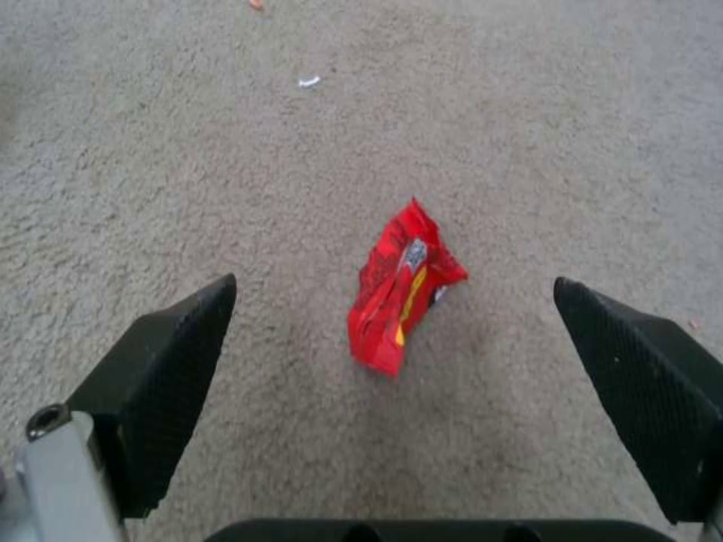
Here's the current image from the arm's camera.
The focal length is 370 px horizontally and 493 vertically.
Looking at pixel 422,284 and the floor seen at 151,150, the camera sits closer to pixel 422,284.
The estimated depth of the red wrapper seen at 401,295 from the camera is 141 millimeters.
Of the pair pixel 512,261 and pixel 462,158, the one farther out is pixel 462,158.
